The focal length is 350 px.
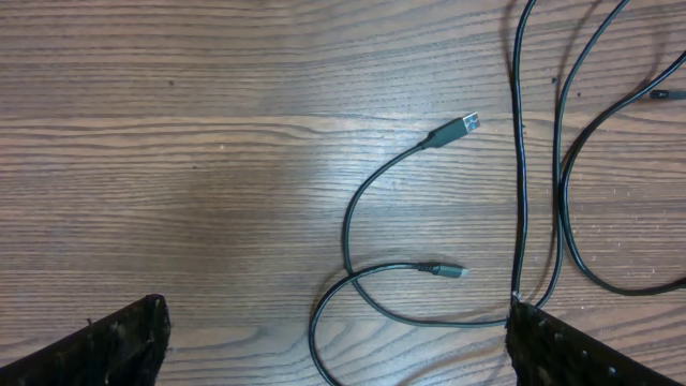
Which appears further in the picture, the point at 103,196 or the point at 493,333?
the point at 493,333

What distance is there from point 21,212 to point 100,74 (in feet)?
0.386

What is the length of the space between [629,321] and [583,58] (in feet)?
0.735

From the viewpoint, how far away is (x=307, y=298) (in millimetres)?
272

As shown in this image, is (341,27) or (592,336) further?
(592,336)

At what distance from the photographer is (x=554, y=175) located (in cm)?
28.3

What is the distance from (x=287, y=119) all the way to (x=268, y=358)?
0.613 feet

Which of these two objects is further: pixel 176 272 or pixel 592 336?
pixel 592 336

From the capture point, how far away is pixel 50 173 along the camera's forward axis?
0.256 metres

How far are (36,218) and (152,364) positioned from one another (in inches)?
9.81

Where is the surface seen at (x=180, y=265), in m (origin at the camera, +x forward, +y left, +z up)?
(0.265, 0.125, -0.055)

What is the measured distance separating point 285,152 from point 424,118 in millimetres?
112

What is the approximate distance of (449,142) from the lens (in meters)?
0.272

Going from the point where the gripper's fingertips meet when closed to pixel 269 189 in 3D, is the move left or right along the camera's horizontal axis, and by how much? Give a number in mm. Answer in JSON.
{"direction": "left", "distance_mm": 56}

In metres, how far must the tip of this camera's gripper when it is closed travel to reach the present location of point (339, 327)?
0.194

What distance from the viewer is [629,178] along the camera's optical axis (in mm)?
288

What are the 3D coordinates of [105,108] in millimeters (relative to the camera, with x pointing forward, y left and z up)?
(257, 178, 63)

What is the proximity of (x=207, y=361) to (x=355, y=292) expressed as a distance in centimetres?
12.7

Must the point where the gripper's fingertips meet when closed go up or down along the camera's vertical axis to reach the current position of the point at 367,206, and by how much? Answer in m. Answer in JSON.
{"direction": "up", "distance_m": 0.024}

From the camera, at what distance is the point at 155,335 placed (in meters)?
0.088

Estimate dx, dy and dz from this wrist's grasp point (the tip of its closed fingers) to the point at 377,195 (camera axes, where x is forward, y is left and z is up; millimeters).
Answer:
(178, -27, 32)

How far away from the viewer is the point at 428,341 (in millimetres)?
281

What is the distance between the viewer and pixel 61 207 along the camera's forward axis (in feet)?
0.844

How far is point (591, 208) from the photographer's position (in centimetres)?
28.6

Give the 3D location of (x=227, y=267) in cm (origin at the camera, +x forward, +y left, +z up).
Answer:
(26.7, 9.0, -5.7)
